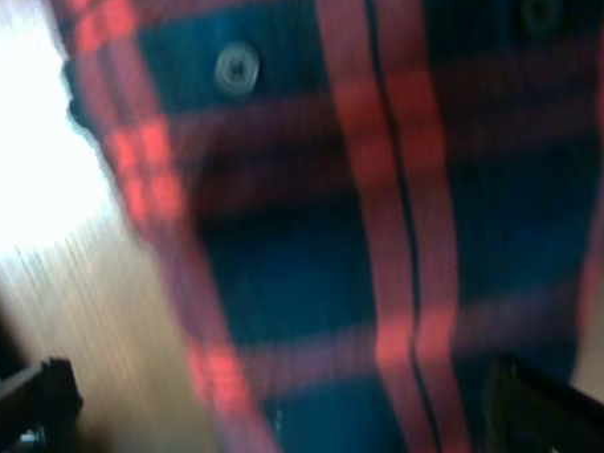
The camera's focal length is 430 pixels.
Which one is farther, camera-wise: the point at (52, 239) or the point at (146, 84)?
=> The point at (52, 239).
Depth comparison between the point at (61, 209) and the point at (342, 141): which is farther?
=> The point at (61, 209).
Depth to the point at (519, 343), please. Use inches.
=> 6.5 inches.
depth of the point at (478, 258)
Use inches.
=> 5.7 inches.
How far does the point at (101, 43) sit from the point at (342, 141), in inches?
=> 2.9 inches.
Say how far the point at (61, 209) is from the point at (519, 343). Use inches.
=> 7.5 inches.
